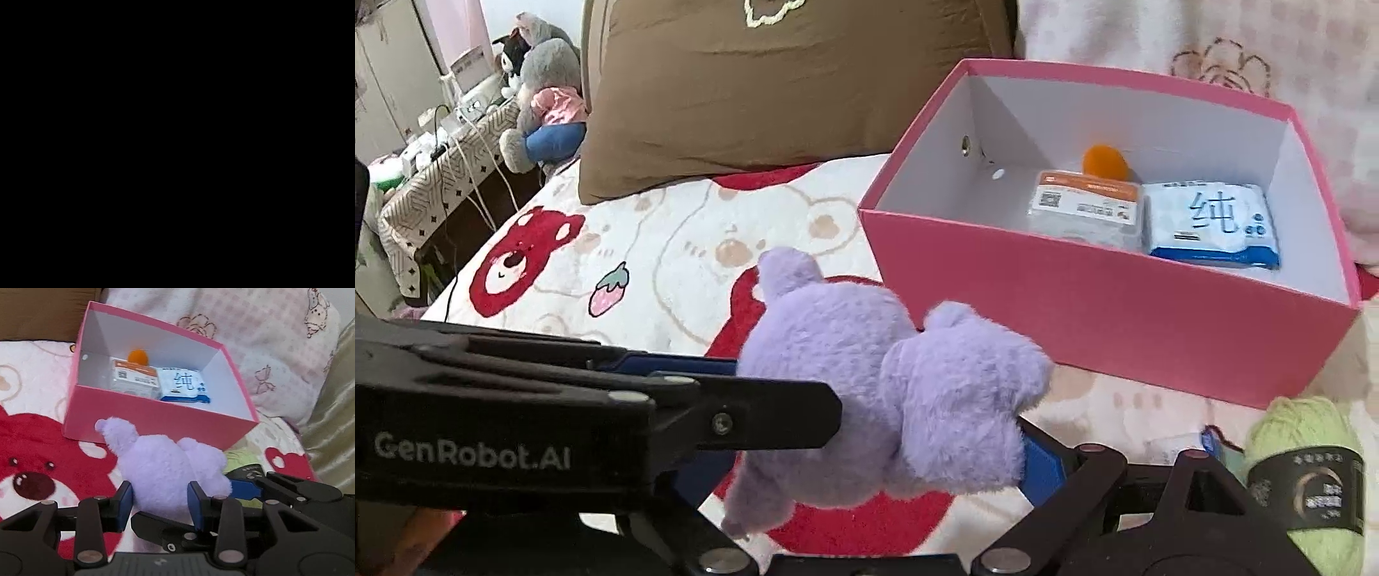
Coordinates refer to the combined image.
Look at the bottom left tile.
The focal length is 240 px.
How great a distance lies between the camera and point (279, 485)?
18.9cm

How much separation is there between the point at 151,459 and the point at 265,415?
534 millimetres

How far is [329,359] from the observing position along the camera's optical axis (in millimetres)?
566

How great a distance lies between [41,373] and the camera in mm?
337

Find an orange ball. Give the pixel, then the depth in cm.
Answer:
(139,355), 42.7 cm

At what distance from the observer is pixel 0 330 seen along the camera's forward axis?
11.96 inches

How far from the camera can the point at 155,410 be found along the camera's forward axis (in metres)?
0.288

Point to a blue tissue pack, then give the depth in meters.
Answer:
(183, 386), 0.470 meters

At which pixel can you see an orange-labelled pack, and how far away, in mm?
(135, 379), 393 mm

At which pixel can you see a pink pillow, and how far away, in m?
(220, 297), 0.430 m

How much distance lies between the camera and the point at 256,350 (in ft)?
1.706

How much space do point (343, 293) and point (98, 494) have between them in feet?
3.132

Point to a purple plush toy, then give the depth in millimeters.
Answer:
[166, 470], 153 millimeters

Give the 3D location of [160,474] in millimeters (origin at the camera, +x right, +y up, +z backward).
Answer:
(-11, -27, -151)

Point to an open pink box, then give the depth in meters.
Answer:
(156,422), 0.311 meters

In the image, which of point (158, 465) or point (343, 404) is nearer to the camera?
point (158, 465)

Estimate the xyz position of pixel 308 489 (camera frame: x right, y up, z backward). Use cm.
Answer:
(11.1, -4.8, -17.7)

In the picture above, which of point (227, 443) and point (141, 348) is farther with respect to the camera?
point (141, 348)

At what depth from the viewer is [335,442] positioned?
0.823 meters

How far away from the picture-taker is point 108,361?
0.433m

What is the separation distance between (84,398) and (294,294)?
51.4cm
